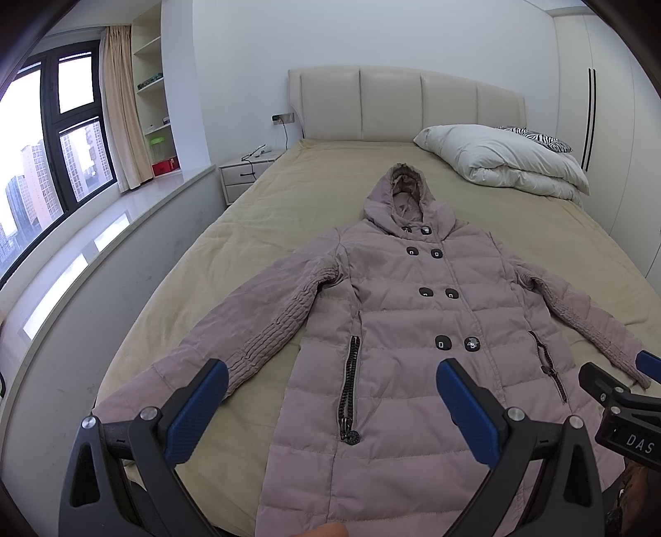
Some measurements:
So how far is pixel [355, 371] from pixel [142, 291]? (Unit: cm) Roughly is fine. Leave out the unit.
138
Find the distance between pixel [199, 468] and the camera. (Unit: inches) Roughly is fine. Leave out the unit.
9
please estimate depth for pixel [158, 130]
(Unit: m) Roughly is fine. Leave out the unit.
1.69
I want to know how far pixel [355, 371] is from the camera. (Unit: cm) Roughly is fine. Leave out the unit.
32
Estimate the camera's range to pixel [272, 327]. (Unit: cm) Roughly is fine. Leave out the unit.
37
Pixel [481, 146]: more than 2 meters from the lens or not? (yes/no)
no
